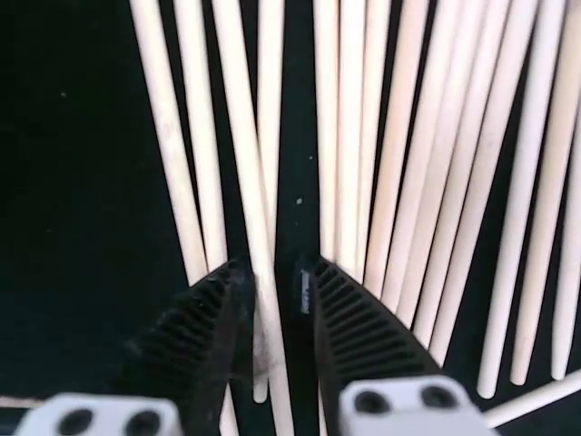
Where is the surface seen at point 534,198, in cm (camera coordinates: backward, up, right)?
(-12.8, 0.4, 7.7)

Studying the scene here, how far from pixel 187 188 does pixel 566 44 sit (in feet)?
0.362

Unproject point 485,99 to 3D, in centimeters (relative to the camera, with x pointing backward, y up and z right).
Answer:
(-11.5, 3.1, 5.6)

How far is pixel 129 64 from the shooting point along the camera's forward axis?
0.348ft

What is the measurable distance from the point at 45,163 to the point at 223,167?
4.8cm

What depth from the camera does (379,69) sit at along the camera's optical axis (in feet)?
0.359

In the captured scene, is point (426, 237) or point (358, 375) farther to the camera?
point (426, 237)

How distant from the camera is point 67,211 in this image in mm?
118

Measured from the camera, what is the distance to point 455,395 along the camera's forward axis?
7.5cm

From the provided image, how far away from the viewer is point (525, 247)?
0.442 feet

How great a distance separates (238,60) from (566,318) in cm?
13.6

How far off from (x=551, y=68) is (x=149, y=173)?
11.4 cm

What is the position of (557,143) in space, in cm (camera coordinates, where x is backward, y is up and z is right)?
(-11.9, 2.0, 7.9)

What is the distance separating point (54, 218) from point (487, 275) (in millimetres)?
135

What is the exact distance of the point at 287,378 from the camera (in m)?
0.148

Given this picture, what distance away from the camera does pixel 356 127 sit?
113 millimetres

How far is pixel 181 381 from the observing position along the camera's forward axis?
0.276 ft

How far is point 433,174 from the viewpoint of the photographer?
12.1 centimetres

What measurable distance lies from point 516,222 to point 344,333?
70 millimetres

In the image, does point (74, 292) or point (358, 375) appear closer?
point (358, 375)
